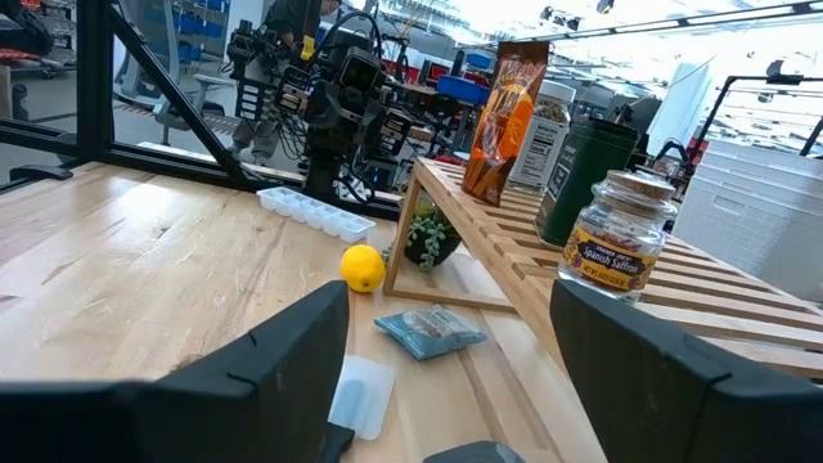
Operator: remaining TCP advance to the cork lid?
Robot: 8.8 cm or so.
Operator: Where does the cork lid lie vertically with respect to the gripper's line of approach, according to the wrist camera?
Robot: Should be 0.8 cm up.
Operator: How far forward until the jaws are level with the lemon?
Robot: About 33.5 cm, forward only.
